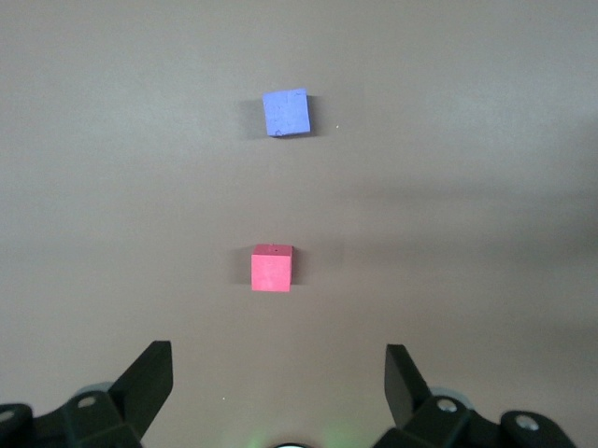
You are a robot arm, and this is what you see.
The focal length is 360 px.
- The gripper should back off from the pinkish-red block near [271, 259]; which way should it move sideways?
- Right
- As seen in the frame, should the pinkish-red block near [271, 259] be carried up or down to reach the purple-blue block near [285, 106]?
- Up
